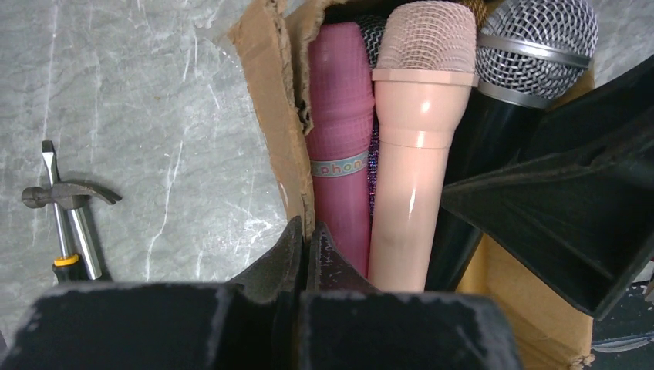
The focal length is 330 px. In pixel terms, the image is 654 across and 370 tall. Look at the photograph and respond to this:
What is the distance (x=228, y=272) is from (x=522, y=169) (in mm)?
258

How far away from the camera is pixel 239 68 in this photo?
0.267 metres

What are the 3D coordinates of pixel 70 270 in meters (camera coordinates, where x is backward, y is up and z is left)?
(-0.279, -0.071, 0.216)

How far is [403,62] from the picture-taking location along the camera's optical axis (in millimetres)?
143

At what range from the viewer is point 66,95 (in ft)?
0.859

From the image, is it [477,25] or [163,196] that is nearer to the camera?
[477,25]

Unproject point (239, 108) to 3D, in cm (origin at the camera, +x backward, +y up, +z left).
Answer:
(-27.4, 6.5, 7.1)

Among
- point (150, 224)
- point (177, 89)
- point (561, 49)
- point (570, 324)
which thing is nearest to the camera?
point (561, 49)

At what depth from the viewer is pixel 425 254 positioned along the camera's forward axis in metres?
0.175

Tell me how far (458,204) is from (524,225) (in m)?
0.031

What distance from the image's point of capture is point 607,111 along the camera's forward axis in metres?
0.146

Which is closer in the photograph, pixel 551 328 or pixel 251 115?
pixel 551 328

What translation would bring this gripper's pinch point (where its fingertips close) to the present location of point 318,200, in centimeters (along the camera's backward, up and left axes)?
(-2.3, 1.0, -0.2)

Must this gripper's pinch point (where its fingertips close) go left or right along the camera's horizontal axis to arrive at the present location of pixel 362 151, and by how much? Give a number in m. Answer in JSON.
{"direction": "right", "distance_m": 0.024}

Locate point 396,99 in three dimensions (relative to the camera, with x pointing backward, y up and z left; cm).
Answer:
(-14.9, 3.9, -3.2)

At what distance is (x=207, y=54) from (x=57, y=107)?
12.8cm

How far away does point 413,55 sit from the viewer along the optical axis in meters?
0.142

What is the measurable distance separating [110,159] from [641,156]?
0.326 m

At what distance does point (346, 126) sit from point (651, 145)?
103 millimetres

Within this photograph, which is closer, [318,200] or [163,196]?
[318,200]

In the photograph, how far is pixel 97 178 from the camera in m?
0.279

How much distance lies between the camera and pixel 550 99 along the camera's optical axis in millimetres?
160

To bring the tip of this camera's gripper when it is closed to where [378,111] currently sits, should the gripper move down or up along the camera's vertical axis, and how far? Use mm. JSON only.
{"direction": "up", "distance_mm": 54}

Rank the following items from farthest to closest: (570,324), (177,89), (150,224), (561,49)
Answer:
(150,224), (177,89), (570,324), (561,49)

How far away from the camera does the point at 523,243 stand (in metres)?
0.148

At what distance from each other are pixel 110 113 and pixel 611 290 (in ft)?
1.081

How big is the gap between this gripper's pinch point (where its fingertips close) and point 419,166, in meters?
0.058
